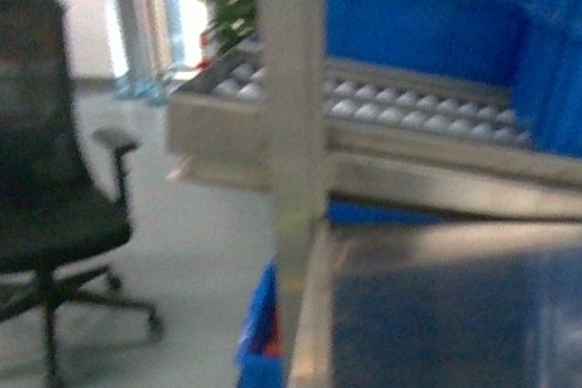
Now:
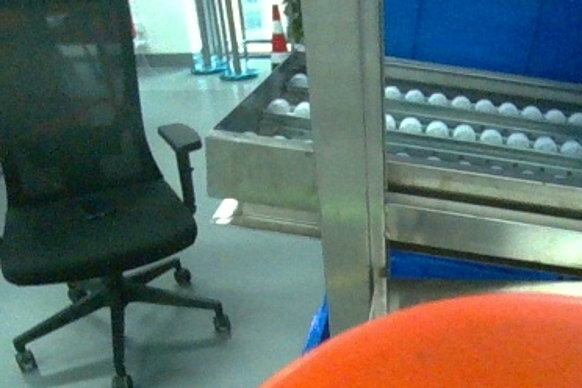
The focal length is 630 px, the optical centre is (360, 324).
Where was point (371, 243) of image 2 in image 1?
[313, 193]
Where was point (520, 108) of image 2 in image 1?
[436, 102]
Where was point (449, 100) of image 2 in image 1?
[375, 94]
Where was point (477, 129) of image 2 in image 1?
[400, 114]
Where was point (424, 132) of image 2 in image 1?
[353, 115]
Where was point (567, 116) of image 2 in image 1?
[477, 110]
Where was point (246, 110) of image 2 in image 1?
[195, 88]
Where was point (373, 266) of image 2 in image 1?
[314, 215]
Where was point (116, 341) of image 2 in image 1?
[48, 341]
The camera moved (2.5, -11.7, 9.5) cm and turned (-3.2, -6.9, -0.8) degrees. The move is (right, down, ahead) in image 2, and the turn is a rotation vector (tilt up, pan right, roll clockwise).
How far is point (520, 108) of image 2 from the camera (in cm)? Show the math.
Match in image 1: (436, 102)
Lens distortion: small
Corrected for the turn = (436, 102) rotated by (3.2, 6.9, 0.8) degrees = (521, 58)
Shift in y = 58 - 108 = -50 px
Pixels from centre = 58 - 324 = -266 px
Depth = (focal length × move down - pixels from centre × move ahead) / shift = (630 × (-11.7) - (-266) × 9.5) / (-50) = (-7371 - (-2527)) / (-50) = -4844 / (-50) = 96.9 cm
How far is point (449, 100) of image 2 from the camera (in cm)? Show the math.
Match in image 1: (375, 94)
Lens distortion: small
Corrected for the turn = (375, 94) rotated by (3.2, 6.9, 0.8) degrees = (456, 51)
Shift in y = 51 - 100 = -49 px
Pixels from centre = 51 - 324 = -273 px
Depth = (focal length × move down - pixels from centre × move ahead) / shift = (630 × (-11.7) - (-273) × 9.5) / (-49) = (-7371 - (-2593.5)) / (-49) = -4777.5 / (-49) = 97.5 cm
